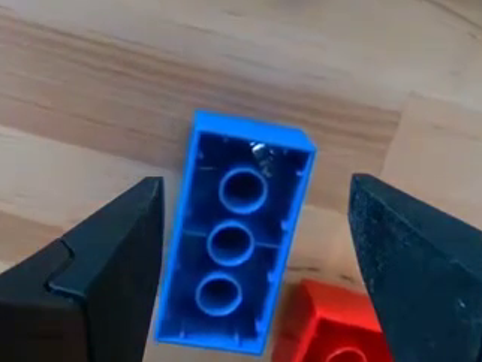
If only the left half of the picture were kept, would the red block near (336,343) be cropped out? Yes
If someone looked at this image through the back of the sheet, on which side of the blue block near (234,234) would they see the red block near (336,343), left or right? Left
